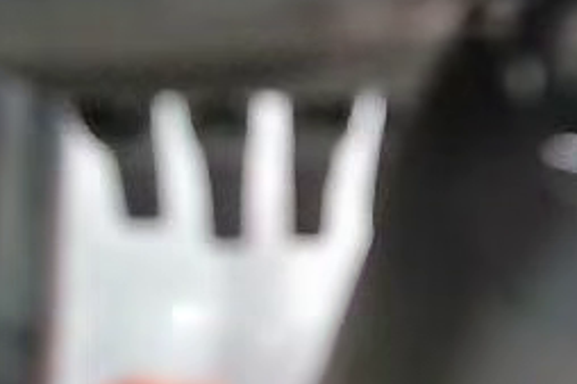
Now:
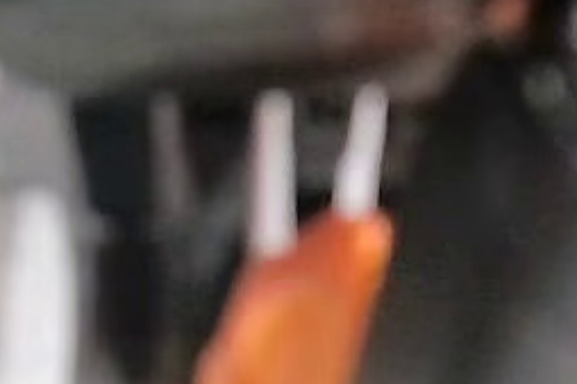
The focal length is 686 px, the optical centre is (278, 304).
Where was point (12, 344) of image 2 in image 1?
out of view
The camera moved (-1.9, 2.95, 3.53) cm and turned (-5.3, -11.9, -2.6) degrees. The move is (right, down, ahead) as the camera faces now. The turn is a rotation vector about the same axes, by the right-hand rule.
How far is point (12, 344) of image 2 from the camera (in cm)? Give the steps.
In image 1: out of view, so can't triangulate
Estimated depth ≈ 17.2 cm
